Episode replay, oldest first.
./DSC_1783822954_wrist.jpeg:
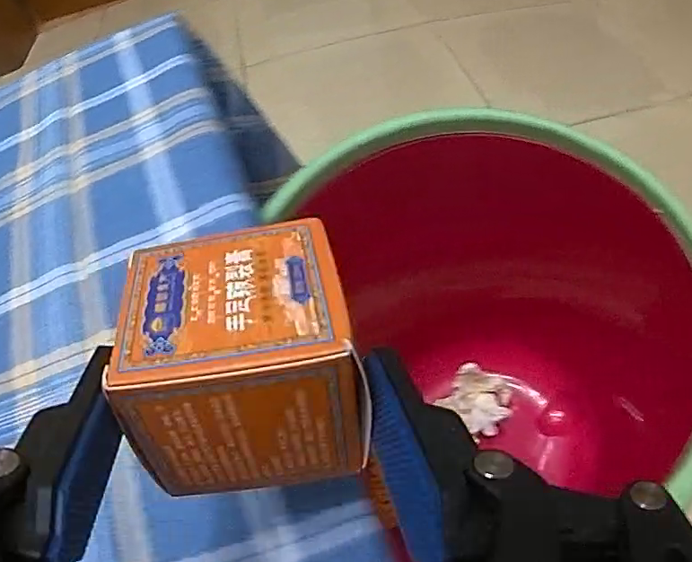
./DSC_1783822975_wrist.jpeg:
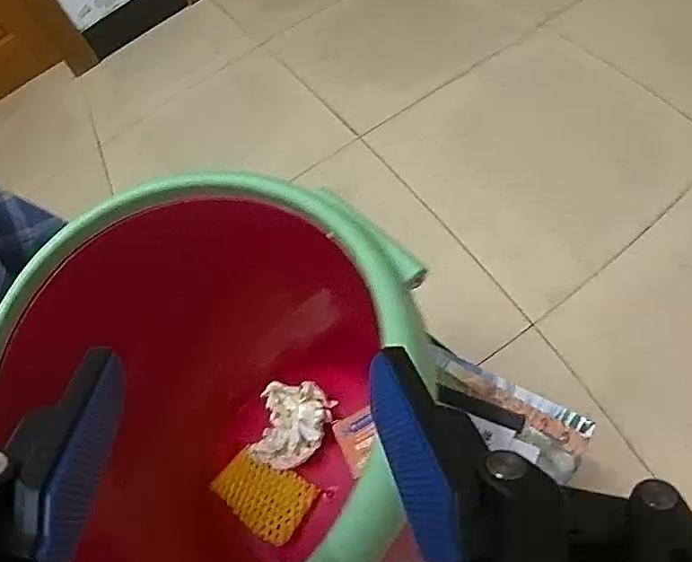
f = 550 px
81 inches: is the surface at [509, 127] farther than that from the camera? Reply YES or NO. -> NO
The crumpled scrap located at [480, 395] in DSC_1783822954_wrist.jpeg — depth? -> ~16.9 inches
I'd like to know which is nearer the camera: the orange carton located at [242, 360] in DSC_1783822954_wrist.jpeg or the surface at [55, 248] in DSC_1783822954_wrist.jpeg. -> The orange carton located at [242, 360] in DSC_1783822954_wrist.jpeg
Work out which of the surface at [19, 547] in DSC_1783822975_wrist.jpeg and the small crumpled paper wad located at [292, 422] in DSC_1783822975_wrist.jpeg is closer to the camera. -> The surface at [19, 547] in DSC_1783822975_wrist.jpeg
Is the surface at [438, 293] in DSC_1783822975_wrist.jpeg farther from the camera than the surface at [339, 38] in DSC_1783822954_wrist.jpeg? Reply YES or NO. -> NO
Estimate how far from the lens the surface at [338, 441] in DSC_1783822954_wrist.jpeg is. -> ~4.5 inches
